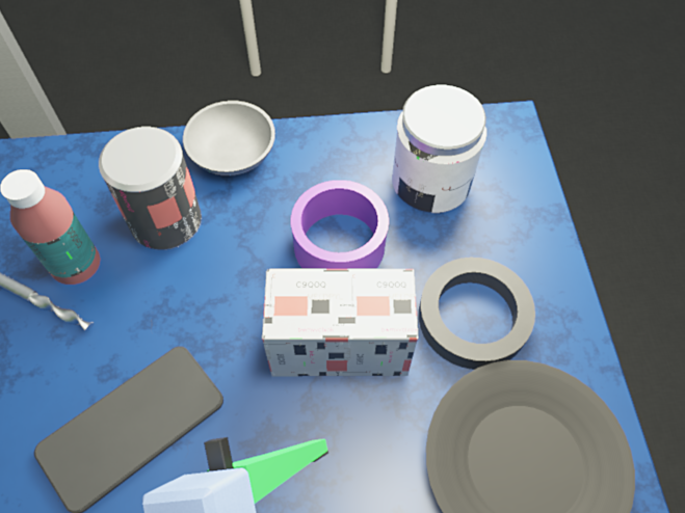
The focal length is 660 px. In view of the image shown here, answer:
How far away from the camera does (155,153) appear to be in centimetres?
60.6

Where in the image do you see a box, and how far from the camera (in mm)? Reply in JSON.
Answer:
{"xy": [340, 322], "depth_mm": 545}

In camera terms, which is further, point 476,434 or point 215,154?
point 215,154

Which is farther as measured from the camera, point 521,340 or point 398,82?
point 398,82

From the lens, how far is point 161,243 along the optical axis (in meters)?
0.67

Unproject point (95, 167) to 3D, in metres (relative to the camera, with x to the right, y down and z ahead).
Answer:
(-0.272, -0.098, 0.735)

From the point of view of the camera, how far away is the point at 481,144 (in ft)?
2.10

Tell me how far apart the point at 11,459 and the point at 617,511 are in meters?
0.52

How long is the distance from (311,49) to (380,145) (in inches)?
52.40

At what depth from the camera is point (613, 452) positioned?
0.57m

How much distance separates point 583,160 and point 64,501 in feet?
5.18

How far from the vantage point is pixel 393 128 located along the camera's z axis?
76.6 centimetres

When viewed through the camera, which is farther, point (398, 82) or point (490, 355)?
point (398, 82)

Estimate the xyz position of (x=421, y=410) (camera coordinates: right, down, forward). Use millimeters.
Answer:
(72, 140, 599)

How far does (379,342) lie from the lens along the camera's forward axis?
1.786 ft

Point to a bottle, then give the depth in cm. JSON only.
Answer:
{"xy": [50, 228], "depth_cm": 58.4}

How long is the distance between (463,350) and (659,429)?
3.386ft

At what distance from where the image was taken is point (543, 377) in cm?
59.9

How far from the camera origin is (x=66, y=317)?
0.64 m
